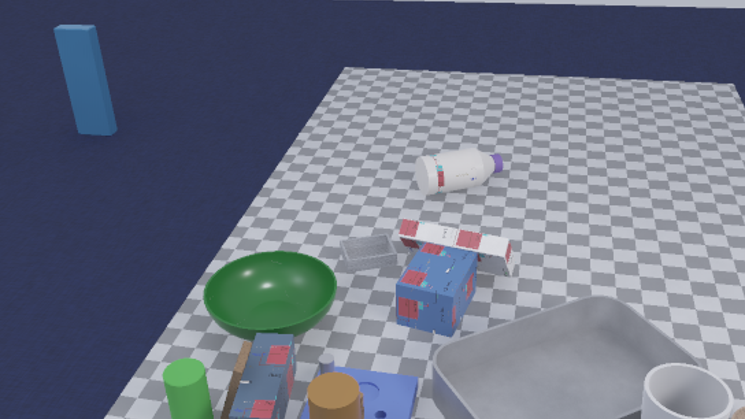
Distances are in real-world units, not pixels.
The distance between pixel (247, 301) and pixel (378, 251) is 8.1 inches.
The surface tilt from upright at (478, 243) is 51°.
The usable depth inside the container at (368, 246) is 0.6 inches.
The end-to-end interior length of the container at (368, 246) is 2.5 inches.
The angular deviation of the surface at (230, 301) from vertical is 51°.
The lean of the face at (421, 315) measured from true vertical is 0°.
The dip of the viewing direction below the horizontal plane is 30°.
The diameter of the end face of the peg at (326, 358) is 0.7 inches.
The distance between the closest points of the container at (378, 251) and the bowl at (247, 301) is 2.3 inches.
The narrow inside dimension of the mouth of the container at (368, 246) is 1.9 inches.
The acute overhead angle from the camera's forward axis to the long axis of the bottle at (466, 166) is 74°.
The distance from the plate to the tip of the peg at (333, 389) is 2.8 inches.
